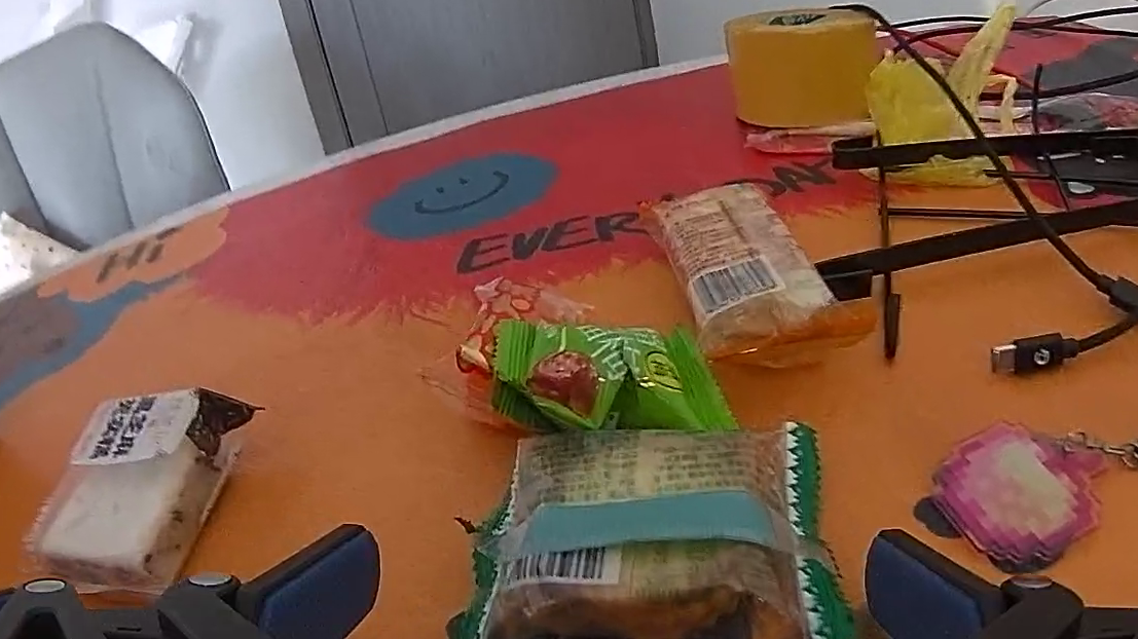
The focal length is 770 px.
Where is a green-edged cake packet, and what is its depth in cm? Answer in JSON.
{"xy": [621, 535], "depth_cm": 15.6}
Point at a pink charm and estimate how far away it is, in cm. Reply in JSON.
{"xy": [1020, 494], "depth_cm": 16.7}
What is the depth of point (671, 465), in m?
0.17
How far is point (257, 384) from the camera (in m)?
0.27
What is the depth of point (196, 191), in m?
0.82
